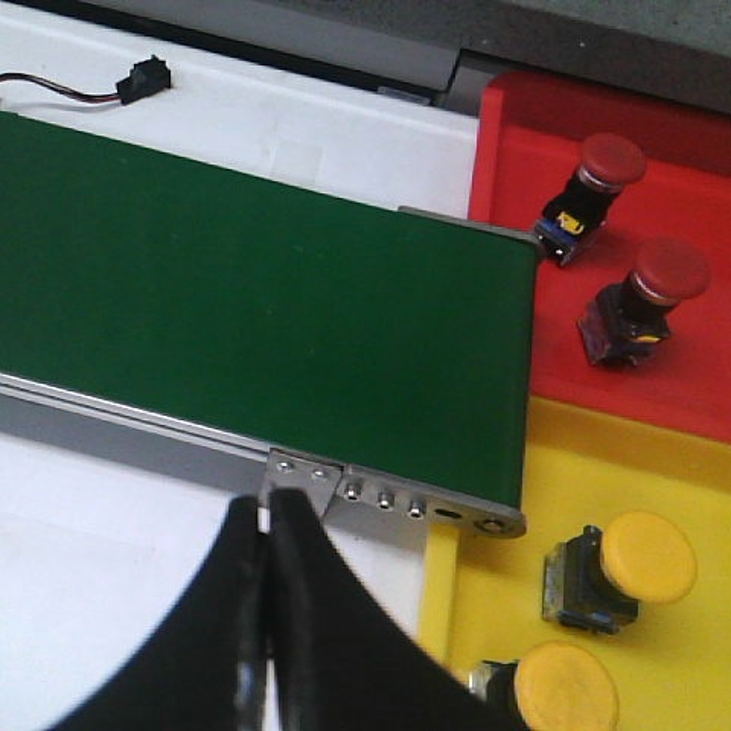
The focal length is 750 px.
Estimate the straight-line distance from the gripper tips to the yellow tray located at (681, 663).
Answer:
roughly 33.2 centimeters
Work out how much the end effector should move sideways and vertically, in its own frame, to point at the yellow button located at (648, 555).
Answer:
right by 15.1 centimeters, down by 11.4 centimeters
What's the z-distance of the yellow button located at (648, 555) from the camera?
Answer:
roughly 30.5 centimeters
